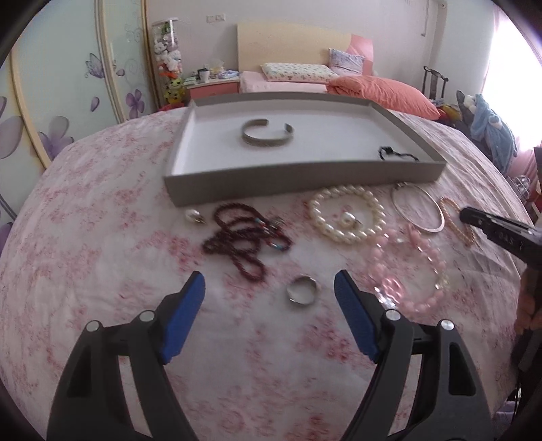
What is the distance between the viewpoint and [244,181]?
166mm

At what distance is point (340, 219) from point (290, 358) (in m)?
0.111

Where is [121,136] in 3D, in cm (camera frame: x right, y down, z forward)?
(-26.7, -15.2, 28.0)

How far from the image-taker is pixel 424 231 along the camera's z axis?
0.538ft

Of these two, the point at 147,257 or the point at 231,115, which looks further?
the point at 231,115

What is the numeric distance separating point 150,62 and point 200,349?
7.583 feet

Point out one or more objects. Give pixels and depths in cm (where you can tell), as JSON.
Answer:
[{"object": "silver ring", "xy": [302, 290]}, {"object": "white pearl bracelet", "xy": [349, 217]}, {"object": "small pearl earring", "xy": [195, 217], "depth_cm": 16.0}, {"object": "dark red bead necklace", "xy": [247, 237]}]

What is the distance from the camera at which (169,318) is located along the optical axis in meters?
0.070

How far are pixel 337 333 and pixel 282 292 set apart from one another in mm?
46

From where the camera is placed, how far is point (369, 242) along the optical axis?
0.511ft

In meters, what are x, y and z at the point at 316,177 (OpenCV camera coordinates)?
(0.040, -0.038, 0.176)

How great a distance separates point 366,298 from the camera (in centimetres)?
8.2

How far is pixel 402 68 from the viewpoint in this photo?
173.6 cm

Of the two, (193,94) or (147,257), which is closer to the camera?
(147,257)

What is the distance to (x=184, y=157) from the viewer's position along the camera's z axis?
21.3cm

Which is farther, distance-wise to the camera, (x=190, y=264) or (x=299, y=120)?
(x=299, y=120)

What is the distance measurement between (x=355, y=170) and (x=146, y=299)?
20.2cm

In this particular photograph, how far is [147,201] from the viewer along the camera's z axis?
0.179 metres
